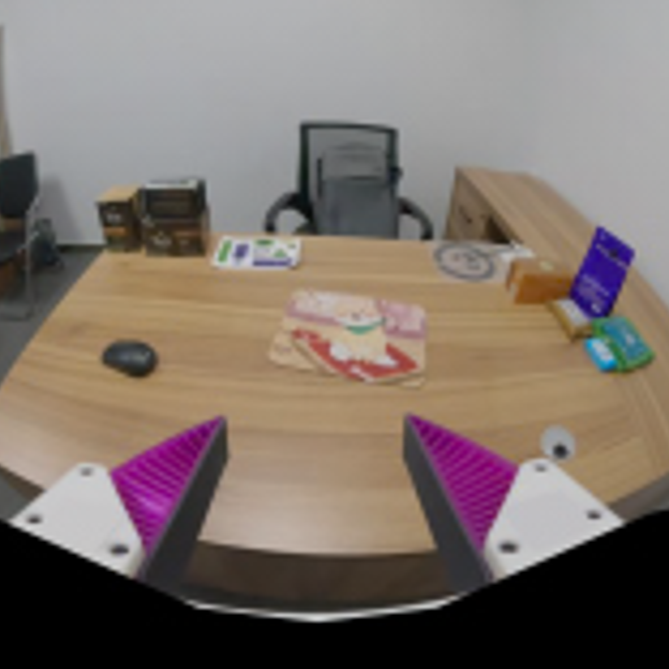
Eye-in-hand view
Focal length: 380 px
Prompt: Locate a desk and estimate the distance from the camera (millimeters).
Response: (x=246, y=405), 538 mm

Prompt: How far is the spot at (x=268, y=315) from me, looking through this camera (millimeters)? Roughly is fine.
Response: Approximately 689 mm

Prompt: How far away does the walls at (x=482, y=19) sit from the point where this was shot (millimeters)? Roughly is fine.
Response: Approximately 1256 mm

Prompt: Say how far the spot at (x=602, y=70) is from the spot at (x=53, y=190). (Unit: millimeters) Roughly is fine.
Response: Approximately 3062 mm

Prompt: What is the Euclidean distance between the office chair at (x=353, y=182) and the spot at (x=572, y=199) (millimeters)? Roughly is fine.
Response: Approximately 967 mm

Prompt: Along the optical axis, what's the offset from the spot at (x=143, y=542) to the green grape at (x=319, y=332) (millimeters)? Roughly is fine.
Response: No green grape in this image

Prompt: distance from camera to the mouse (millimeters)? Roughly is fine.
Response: Approximately 546 mm

